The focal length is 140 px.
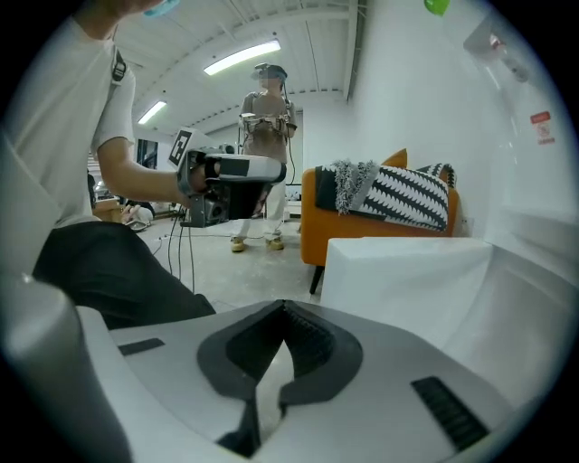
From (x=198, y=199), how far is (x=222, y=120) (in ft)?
15.399

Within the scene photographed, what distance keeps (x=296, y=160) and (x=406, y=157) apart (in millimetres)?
2650

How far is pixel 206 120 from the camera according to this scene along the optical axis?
125.33 inches

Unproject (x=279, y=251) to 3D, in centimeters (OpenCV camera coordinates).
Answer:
(-6.7, 15.6, 110.1)

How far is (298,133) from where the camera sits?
2656 mm

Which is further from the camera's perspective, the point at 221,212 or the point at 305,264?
the point at 305,264

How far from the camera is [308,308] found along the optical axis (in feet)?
0.309

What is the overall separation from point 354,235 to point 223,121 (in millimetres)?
4682

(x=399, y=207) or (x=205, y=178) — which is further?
(x=399, y=207)

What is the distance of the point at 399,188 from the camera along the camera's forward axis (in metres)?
0.374

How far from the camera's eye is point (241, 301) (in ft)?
1.808

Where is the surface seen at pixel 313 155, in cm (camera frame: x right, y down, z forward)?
(52.9, -155.4, 252.3)

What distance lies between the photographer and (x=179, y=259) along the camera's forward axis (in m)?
0.869

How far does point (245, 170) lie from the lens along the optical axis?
14.5 centimetres

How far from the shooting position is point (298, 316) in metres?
0.086

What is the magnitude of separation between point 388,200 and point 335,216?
192 millimetres

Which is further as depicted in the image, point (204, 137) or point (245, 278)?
point (245, 278)
